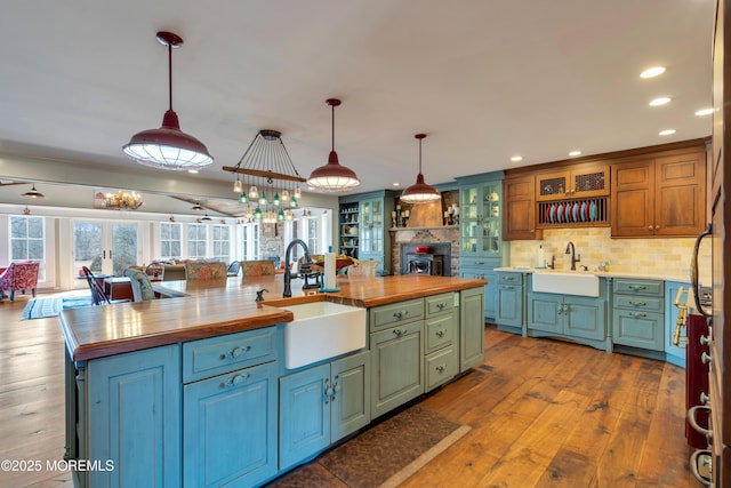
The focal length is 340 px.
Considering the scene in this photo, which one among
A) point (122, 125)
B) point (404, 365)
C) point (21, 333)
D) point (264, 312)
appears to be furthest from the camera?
point (21, 333)

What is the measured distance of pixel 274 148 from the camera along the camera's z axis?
4094mm

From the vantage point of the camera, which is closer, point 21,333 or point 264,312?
point 264,312

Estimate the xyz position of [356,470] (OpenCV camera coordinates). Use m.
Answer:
(-0.05, 1.26, 1.91)

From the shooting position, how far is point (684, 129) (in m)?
3.39

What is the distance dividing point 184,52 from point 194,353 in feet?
5.65

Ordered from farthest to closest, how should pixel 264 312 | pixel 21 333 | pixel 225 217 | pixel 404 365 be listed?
pixel 225 217 > pixel 21 333 > pixel 404 365 > pixel 264 312

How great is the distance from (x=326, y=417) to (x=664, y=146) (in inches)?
180

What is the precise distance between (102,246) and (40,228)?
1367 millimetres

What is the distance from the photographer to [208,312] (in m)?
1.81

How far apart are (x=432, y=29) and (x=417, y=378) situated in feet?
7.57

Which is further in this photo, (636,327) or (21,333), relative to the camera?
(21,333)

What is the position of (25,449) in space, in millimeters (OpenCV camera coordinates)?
(-2068, 1251, 2084)

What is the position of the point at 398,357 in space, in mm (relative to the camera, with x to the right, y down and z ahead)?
(232, 804, 2436)

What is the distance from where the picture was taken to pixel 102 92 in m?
2.54

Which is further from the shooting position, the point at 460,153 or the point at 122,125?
the point at 460,153

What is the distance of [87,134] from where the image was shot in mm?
3494

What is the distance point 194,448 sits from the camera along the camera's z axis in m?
1.47

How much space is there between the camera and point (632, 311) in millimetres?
3846

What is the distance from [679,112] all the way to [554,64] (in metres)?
1.70

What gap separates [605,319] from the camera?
399 centimetres

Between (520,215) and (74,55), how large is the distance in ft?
16.7

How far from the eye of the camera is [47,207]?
873 centimetres
